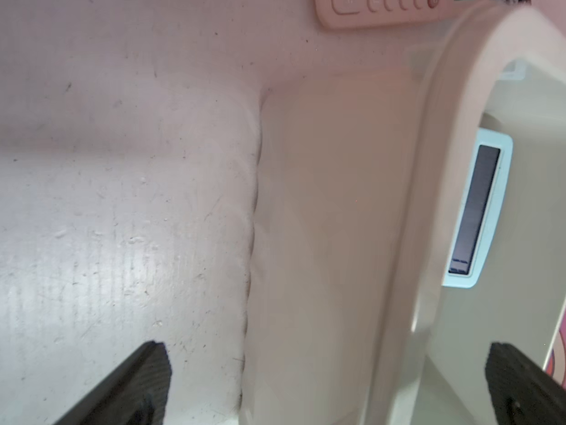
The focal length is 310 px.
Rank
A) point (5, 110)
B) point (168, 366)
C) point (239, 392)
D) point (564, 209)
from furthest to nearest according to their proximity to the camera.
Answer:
point (239, 392) > point (564, 209) > point (5, 110) > point (168, 366)

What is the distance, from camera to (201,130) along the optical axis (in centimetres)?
17.9

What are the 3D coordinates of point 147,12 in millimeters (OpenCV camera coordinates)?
(-60, -87, 150)

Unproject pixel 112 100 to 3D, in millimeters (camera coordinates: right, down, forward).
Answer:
(-76, -49, 156)

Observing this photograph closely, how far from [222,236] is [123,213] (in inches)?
2.13

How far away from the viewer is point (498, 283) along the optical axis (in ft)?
0.762

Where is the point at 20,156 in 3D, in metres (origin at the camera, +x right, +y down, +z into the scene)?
(-0.105, -0.023, 0.149)

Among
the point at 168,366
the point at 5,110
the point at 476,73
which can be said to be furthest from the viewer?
the point at 5,110

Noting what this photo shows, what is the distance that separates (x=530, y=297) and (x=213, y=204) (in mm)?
244

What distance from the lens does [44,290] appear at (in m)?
0.170

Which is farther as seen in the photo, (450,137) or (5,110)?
(5,110)

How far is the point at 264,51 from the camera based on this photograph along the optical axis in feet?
0.591

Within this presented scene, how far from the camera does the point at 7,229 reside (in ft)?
0.513

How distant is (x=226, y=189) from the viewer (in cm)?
19.7

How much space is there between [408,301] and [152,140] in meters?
0.146

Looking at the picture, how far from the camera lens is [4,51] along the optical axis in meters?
0.136

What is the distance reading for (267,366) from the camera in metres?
0.185

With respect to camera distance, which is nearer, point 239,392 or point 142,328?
point 142,328

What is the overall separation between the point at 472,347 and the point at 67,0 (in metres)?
0.344

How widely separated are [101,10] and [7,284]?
0.390 feet

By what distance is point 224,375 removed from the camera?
0.243 m

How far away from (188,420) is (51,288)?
12.8 cm

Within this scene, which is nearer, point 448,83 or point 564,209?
point 448,83
